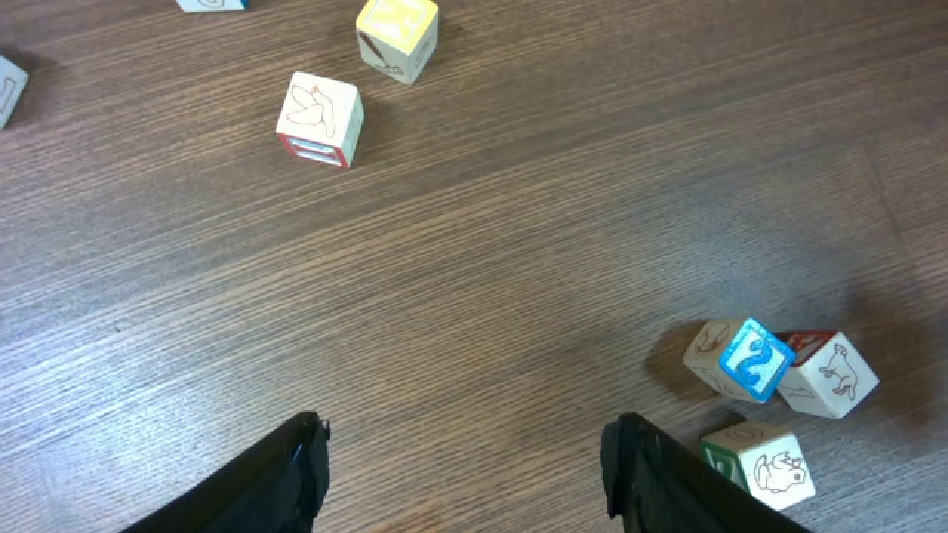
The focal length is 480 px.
Query: If you nudge a selection box from the blue-faced cube near (738, 357) to the yellowish cube near (396, 24) on this image using arrow keys, do you press right or left?
Result: Left.
Query: After mirroring the image left-to-right, which would appear higher, the yellowish cube near (396, 24) or the blue-faced cube near (738, 357)?
Result: The yellowish cube.
Query: A tight bounding box around the blue-faced cube near (738, 357) must grow to also include the pale cube near (320, 116). Which side edge has to be pushed outward, the left or right one?
Result: Left.
Query: Moving the pale cube near (320, 116) the least distance sideways to touch a side border, which border, right or left, would it touch?
Result: Left.
